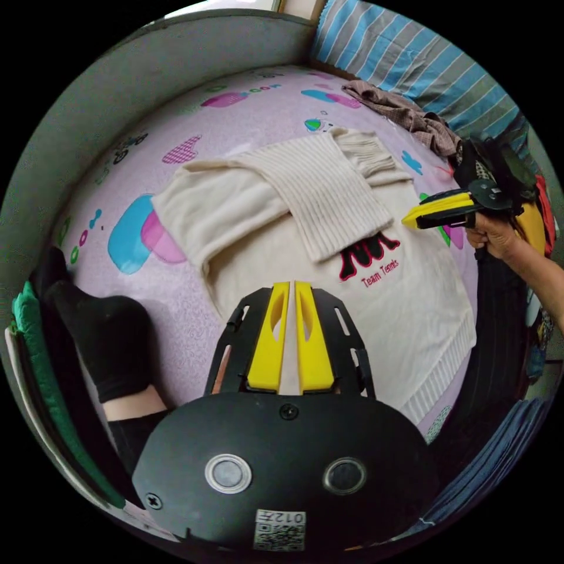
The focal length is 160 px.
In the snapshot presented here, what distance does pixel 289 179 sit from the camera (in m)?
0.20

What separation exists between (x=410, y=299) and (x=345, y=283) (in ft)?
0.40

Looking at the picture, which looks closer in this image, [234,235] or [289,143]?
[234,235]

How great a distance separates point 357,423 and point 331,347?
0.04 m

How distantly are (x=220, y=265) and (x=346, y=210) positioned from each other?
18.7 centimetres

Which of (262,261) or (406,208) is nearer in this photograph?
(262,261)

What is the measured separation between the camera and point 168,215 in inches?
7.16

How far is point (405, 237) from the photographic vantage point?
0.23 m

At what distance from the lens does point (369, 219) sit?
21.1 cm

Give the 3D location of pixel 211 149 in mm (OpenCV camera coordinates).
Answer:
(-139, -260, 228)

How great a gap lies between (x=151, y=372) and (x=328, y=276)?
0.28 metres

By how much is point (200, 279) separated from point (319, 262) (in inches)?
5.78

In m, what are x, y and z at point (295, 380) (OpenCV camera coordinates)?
(0.012, 0.114, 0.180)

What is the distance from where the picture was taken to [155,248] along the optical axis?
193 millimetres

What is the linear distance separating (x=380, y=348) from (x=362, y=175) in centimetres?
26.7

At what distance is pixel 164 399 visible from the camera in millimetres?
163

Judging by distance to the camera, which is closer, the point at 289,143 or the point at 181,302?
the point at 181,302

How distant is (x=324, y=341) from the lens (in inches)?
3.12

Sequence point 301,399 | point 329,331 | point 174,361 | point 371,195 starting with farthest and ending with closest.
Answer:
point 371,195, point 174,361, point 329,331, point 301,399

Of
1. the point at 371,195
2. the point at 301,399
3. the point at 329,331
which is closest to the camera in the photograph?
the point at 301,399

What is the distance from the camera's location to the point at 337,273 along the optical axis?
207 millimetres

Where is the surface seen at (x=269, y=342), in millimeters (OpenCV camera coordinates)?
(-8, 28, 78)

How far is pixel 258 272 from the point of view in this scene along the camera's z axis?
194 millimetres
